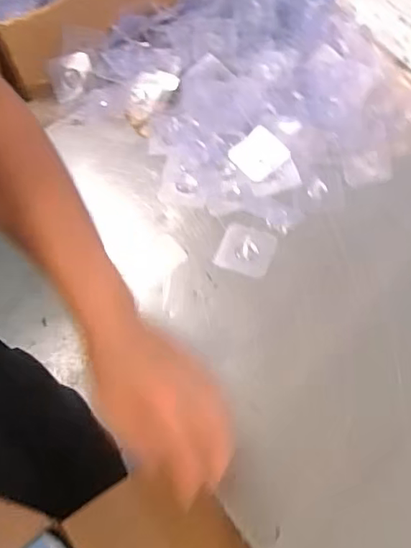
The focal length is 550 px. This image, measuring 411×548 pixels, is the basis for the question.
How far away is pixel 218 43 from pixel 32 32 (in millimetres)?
229

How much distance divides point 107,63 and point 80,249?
1.256ft

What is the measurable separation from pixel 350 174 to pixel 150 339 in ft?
1.136

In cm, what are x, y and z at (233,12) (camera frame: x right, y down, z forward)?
(3.6, -33.8, 67.8)

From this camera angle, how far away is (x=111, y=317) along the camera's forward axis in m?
0.399

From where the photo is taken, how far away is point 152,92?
0.675 meters

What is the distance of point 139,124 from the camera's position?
66.8 centimetres

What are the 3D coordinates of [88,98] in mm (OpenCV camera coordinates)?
(-148, -226, 687)

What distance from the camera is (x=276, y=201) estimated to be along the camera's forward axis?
0.597 m

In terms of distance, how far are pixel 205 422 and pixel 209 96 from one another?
419mm

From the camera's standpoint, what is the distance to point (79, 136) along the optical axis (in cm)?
67.3

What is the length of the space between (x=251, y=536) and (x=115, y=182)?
0.393 meters

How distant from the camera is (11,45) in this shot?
666 millimetres

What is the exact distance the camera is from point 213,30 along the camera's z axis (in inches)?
26.45

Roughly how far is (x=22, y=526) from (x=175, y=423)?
0.180 meters

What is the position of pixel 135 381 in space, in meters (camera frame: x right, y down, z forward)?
(-0.048, 0.072, 0.388)

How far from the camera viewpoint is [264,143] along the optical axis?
0.624 m

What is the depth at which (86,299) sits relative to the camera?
1.322 feet
